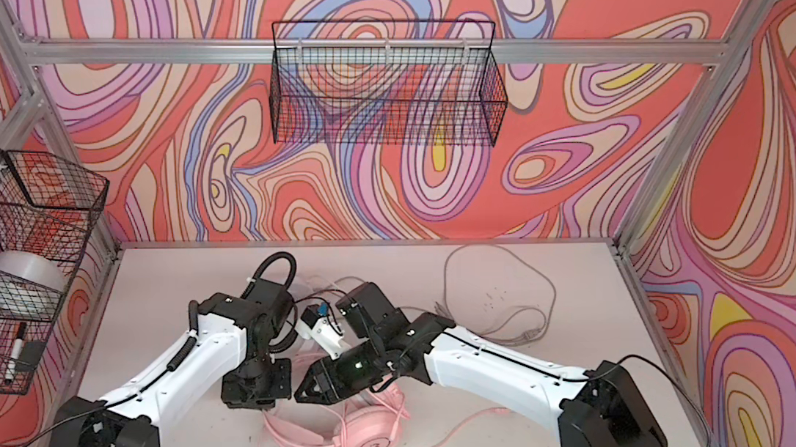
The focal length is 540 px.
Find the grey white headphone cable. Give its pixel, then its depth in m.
(554, 301), 1.141 m
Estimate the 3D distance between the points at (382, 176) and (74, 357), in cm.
74.1
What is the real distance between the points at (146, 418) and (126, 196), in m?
0.826
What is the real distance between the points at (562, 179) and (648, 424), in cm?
77.1
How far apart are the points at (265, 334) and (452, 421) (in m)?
0.445
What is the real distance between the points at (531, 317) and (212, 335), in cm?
69.8
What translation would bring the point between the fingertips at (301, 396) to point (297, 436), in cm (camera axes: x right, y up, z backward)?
-0.3, -5.3, 4.1
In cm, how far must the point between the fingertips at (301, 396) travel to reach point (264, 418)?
6.7
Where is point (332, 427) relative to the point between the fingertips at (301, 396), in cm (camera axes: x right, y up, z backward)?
4.9, -4.1, 3.6
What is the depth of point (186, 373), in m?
0.539
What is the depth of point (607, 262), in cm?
122.7
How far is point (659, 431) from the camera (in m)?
0.536
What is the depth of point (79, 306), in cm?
114.0
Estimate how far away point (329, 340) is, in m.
0.802
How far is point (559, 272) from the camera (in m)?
1.197
